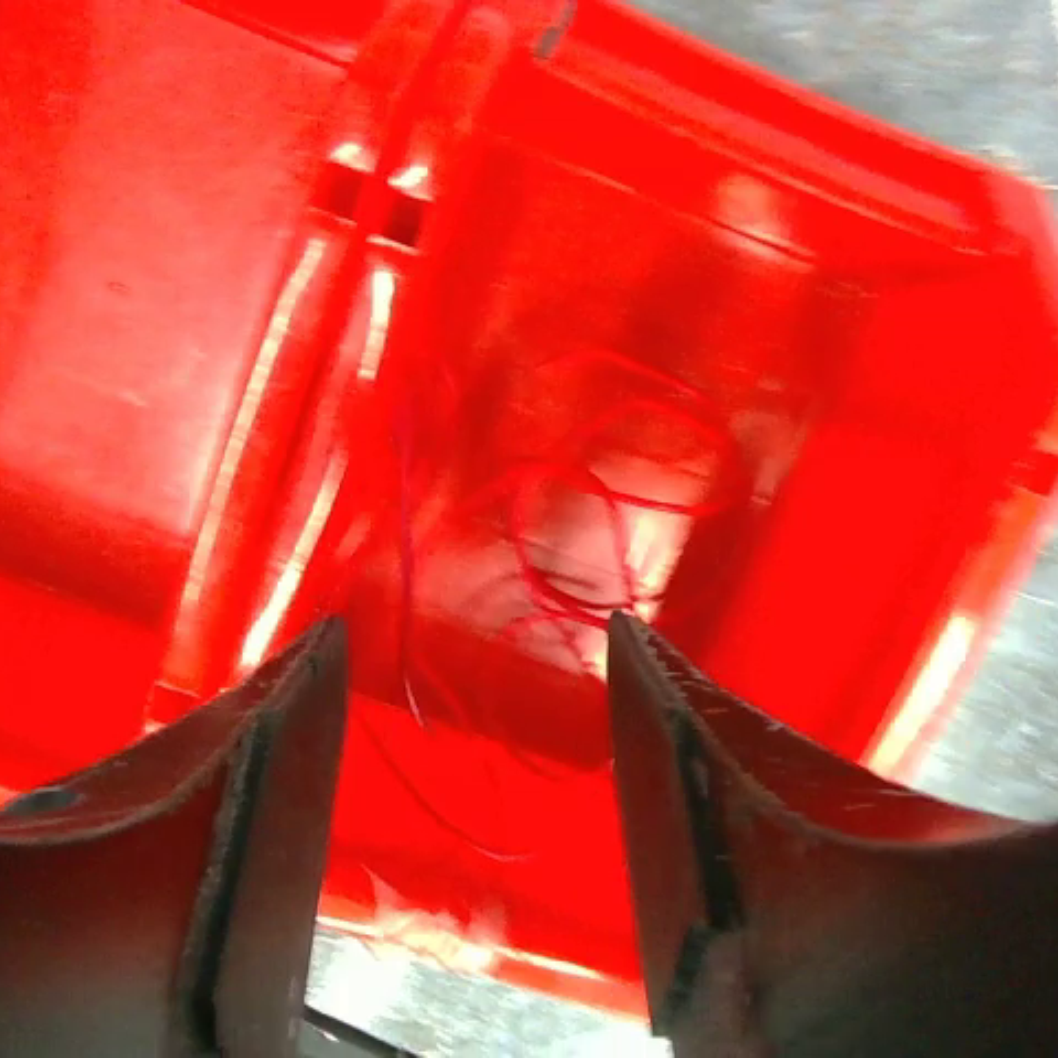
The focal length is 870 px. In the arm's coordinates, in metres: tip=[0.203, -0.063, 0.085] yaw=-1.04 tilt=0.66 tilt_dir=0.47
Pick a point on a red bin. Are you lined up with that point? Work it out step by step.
Red bin: pixel (98, 331)
Spot straight below the gripper: (462, 548)
Error right in the picture ~ -0.086 m
Error up in the picture ~ 0.054 m
Picture right, in the arm's axes = (cos(yaw), sin(yaw)) = (cos(-1.04), sin(-1.04)) = (0.506, -0.862)
Picture up, in the arm's axes = (-sin(yaw), cos(yaw)) = (0.862, 0.506)
Move = error right * picture right + error up * picture up = -0.086 * (0.506, -0.862) + 0.054 * (0.862, 0.506) = (0.003, 0.101) m
Target = tip + move = (0.203, -0.063) + (0.003, 0.101) = (0.206, 0.038) m
Length of the move = sqrt(0.003**2 + 0.101**2) = 0.101 m
Lined up (within 0.02 m)? 0.101 >= 0.02, so no
